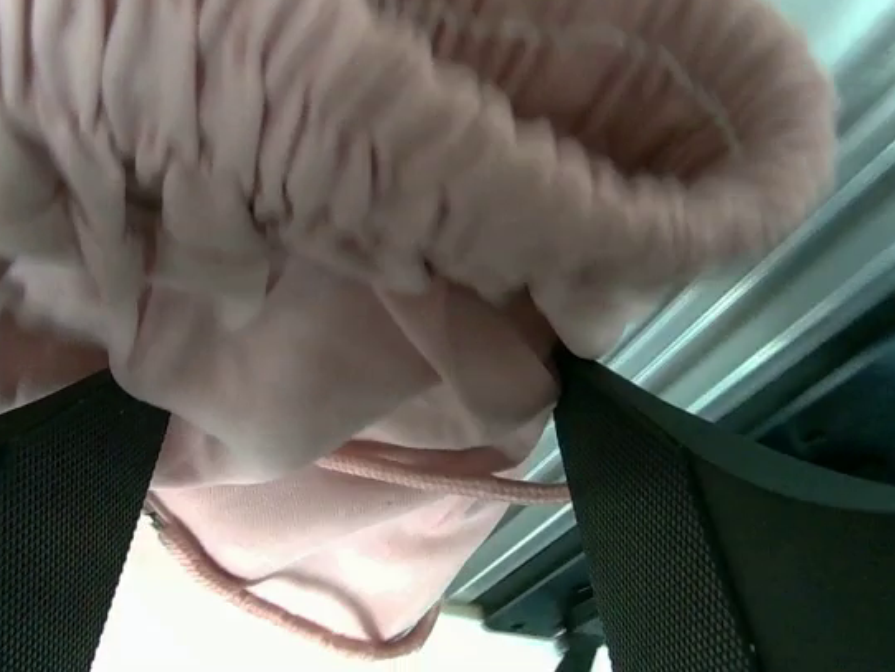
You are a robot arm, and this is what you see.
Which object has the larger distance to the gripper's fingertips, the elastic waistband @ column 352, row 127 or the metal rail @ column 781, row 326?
metal rail
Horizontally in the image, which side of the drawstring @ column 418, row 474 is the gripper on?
left
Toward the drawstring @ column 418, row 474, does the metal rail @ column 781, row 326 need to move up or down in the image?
down
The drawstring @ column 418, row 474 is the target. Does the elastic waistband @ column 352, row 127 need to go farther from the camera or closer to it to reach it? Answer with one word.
farther
